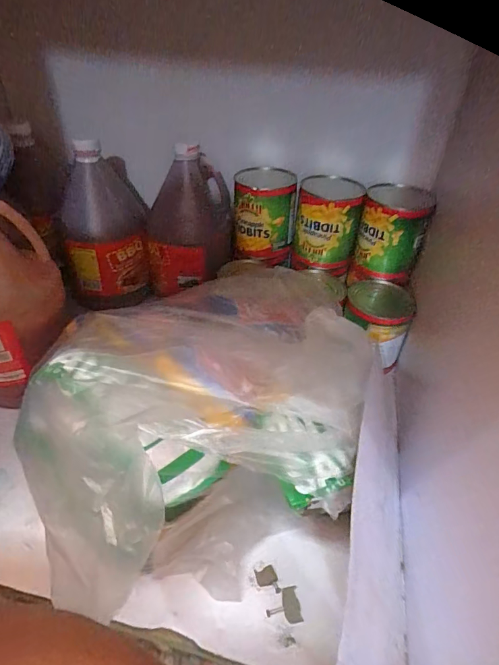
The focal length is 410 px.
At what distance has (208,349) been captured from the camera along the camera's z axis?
35.2 cm

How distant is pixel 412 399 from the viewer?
63.6 cm

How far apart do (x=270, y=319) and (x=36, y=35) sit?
47.1 centimetres

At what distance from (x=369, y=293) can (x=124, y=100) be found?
48.1cm

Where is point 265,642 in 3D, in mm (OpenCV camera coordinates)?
(15, 285, 375)

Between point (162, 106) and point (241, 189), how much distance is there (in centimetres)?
16.1

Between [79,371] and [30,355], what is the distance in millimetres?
205

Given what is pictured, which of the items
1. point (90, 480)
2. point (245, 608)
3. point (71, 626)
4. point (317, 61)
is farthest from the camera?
point (317, 61)

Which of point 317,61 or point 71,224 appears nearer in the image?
point 317,61

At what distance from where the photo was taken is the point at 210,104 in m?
0.58

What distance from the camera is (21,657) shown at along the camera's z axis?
167 millimetres

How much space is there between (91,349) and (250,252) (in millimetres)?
376

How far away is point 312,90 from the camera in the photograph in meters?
0.60

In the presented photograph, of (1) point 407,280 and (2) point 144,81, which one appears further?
(1) point 407,280

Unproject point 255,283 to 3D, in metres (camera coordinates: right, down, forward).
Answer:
(0.007, -0.061, 0.509)

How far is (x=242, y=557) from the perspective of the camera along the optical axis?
16.44 inches

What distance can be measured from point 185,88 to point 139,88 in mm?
79

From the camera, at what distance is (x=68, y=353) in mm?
350

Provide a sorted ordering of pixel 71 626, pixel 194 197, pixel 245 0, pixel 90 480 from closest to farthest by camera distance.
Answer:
1. pixel 71 626
2. pixel 90 480
3. pixel 245 0
4. pixel 194 197

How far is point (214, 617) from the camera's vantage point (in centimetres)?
38.9

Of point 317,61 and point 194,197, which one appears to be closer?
point 317,61

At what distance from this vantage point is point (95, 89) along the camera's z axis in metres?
0.63

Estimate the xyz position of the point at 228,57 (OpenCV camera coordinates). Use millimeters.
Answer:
(-24, -309, 459)
